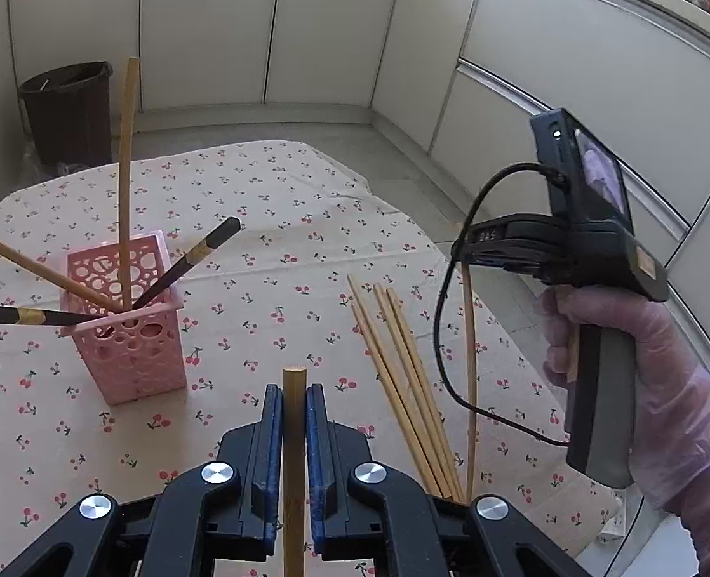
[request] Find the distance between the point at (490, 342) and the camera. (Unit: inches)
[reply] 15.3
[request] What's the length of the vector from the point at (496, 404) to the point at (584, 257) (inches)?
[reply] 8.1
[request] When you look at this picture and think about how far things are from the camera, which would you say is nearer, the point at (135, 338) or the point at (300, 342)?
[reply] point at (135, 338)
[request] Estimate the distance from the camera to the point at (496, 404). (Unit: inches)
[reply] 13.2
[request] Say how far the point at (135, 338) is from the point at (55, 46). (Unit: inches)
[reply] 43.5
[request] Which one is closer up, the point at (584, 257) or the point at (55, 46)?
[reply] point at (584, 257)
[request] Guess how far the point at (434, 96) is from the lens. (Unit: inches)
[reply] 41.1
